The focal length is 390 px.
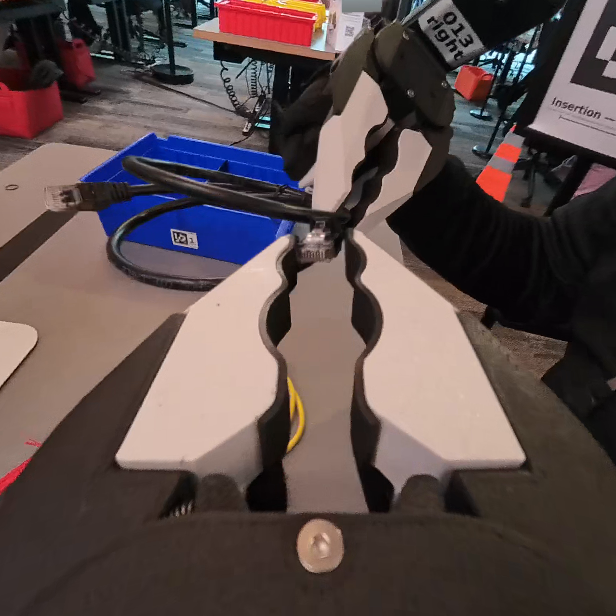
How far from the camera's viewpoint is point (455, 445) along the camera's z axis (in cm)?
6.6

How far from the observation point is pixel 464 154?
3.05 meters

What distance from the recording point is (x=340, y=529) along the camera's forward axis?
54mm

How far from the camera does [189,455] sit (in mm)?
67

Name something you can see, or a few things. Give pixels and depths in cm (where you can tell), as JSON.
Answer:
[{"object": "glossy black ethernet cord", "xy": [211, 187]}, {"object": "blue plastic bin", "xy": [206, 214]}, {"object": "smooth grey tabletop", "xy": [71, 294], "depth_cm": 53.4}]

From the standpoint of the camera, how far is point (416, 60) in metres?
0.23

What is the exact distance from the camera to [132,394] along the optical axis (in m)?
0.08

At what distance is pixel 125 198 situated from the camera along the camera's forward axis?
0.509 feet

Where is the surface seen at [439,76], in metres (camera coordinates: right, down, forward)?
(0.090, -0.156, 0.244)

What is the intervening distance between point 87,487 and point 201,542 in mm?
23

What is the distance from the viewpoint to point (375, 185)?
206mm

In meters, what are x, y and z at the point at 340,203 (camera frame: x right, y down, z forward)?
(0.017, -0.053, 0.189)

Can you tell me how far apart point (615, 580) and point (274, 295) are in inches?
3.09

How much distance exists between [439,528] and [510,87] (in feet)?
15.57
